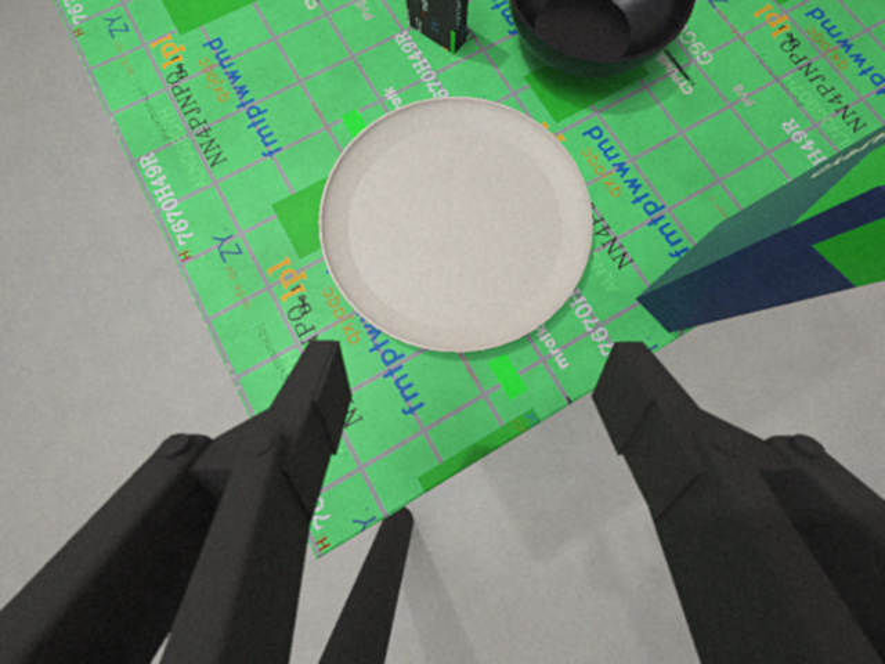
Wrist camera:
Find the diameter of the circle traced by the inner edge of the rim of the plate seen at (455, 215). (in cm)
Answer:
about 15.7 centimetres
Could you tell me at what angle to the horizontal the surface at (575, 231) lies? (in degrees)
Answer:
about 27 deg
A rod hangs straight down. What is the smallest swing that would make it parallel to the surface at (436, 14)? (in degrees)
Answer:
about 0 deg
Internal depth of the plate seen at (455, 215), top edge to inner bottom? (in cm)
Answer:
about 0.9 centimetres
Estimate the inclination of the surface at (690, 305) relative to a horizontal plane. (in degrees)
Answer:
about 90 deg
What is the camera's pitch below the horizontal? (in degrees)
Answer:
about 81 deg
